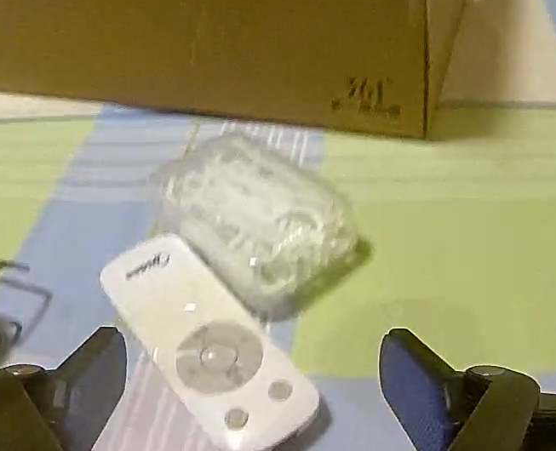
From the white remote at [213, 350], how far is the open cardboard box at [196, 1]? Roughly is fine. Answer in a sentence.
Answer: That's roughly 178 millimetres.
Where along the depth axis is the white remote at [213, 350], counting from the camera? Roughly is fine. Answer in a sentence.
Answer: That's 231 millimetres.
Could you estimate how far the open cardboard box at [196, 1] is from the camera? Roughly is fine. Tell me briefly.
Answer: Looks like 308 millimetres.
What distance is the spot at [527, 101] from the camera at? Roughly is fine. Answer in a sentence.
Answer: That's 338 millimetres.
What's the z-distance of the spot at [40, 202] from the camera? Roughly is fine. Tell me briefly.
Answer: Roughly 332 millimetres from the viewpoint.
